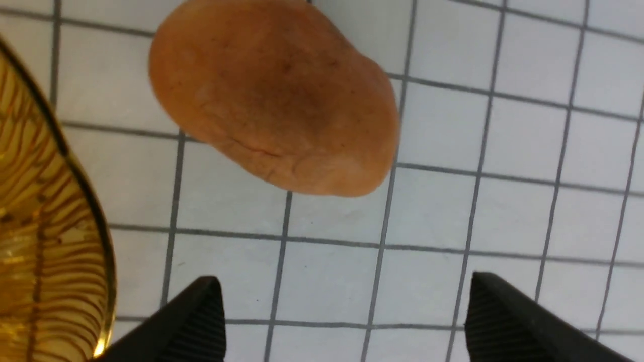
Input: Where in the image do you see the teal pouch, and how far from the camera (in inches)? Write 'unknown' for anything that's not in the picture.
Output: unknown
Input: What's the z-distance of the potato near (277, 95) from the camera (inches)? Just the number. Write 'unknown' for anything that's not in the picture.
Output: 5.6
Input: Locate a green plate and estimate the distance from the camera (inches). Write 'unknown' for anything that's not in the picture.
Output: unknown
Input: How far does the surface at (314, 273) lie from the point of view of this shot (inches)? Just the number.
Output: 8.3
